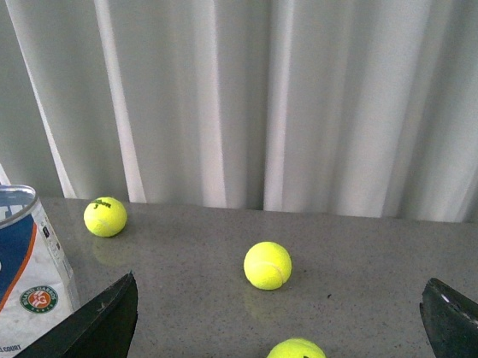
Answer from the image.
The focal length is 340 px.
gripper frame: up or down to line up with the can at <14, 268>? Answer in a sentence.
In gripper coordinates, pointing straight at the can at <14, 268> requires the gripper to move down.
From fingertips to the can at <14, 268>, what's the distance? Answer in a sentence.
The separation between the fingertips and the can at <14, 268> measures 24.7cm.
